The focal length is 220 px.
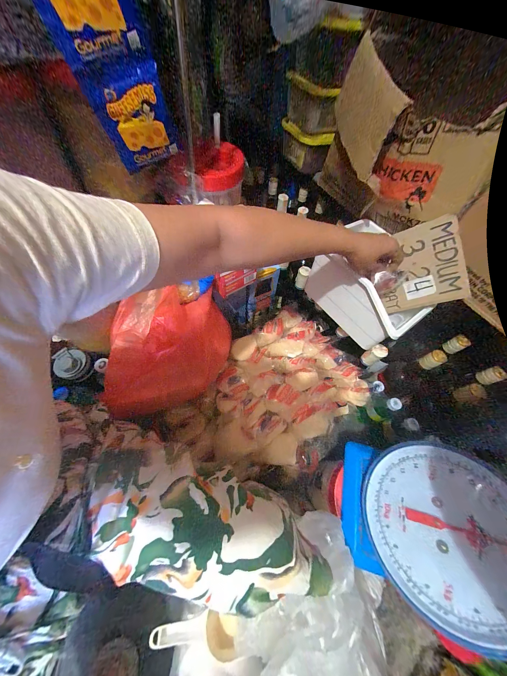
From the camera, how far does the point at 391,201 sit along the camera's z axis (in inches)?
16.62

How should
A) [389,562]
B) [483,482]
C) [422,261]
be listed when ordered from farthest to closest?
[422,261]
[389,562]
[483,482]

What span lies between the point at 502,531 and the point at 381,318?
31.0 cm

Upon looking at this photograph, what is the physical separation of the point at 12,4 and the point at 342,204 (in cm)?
61.8

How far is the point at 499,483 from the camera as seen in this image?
10.90 inches

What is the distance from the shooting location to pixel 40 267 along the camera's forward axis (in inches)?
4.98

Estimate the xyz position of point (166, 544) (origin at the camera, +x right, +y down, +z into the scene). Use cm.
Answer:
(-8.8, 20.7, 21.8)

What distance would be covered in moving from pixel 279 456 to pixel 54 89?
704 millimetres

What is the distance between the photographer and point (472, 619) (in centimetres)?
25.0

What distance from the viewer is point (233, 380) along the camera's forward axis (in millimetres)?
518

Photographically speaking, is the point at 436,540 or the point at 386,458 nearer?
the point at 436,540

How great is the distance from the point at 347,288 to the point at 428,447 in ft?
0.995

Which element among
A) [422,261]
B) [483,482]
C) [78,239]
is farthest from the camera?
[422,261]

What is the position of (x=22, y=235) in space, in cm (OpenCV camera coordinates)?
(-12.3, -5.5, 11.6)

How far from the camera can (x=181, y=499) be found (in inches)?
9.40

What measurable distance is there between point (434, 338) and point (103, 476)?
2.345 ft

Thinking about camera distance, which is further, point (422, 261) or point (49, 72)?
point (422, 261)

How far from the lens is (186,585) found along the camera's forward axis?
0.667ft

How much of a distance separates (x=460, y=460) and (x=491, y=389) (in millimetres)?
291

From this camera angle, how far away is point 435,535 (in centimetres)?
30.4

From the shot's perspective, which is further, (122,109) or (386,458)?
(386,458)

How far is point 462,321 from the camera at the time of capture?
1.629 ft

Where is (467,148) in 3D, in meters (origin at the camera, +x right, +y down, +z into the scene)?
(0.311, -0.276, 0.317)
